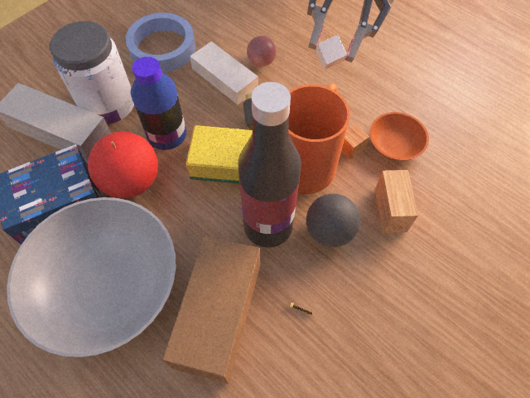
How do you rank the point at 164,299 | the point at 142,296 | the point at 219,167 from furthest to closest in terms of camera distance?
the point at 219,167, the point at 142,296, the point at 164,299

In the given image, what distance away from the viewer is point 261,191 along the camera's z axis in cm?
42.3

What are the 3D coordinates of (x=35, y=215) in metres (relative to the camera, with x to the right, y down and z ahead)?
(-0.254, 0.018, 0.505)

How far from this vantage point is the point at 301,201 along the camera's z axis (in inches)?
22.40

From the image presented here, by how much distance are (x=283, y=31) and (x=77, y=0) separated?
34.1cm

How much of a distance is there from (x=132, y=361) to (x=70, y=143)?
0.901ft

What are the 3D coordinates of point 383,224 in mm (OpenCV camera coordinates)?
(141, 30, 545)

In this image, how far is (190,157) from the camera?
1.825 feet

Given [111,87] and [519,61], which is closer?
[111,87]

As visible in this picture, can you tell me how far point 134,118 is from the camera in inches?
24.77

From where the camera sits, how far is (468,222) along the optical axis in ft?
1.82

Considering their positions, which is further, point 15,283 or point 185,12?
point 185,12

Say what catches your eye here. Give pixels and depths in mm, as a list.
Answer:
- bottle (157, 104): 528 mm

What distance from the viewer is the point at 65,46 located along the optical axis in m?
0.53

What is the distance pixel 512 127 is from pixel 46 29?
0.70 meters

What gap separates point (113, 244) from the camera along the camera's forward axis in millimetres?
535

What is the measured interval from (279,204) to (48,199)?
26.6 centimetres

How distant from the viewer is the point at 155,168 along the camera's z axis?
0.55 meters
